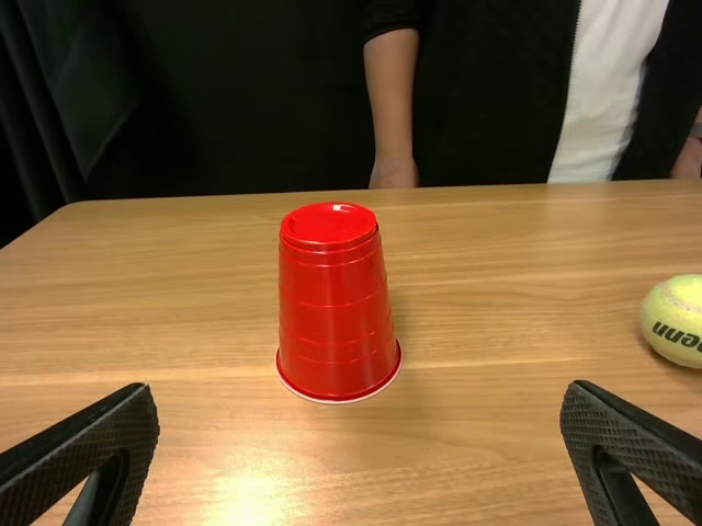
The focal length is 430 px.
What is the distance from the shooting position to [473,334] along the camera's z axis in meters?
0.34

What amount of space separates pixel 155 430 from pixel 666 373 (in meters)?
0.34

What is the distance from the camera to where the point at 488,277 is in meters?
0.41

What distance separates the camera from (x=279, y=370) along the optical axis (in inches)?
12.48

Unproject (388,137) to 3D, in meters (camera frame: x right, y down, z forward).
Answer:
(0.053, -0.194, 0.674)

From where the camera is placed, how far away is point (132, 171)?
0.69 metres

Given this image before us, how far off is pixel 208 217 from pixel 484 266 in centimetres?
35.0

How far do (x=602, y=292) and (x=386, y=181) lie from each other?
1.273 feet

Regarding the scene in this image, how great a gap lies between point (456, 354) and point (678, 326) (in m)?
0.15

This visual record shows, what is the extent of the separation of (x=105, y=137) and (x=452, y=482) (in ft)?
2.20

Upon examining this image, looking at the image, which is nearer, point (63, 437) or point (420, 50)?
point (63, 437)

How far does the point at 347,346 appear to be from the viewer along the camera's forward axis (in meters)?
0.28

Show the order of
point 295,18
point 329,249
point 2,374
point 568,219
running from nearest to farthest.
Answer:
point 329,249, point 2,374, point 568,219, point 295,18

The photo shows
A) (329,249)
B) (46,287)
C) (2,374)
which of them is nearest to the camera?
(329,249)

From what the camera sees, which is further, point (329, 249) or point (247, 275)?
point (247, 275)

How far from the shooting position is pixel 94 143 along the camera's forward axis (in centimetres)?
64.7

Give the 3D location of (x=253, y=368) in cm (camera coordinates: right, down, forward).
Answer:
(-7.5, 8.1, 32.1)

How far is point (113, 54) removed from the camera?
609 mm

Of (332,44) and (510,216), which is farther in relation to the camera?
(332,44)

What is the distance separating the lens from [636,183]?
1.999 feet

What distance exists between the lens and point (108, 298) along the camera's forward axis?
1.334 ft

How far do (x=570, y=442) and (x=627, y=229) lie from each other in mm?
497

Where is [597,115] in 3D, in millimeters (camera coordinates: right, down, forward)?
(345, -208, 605)
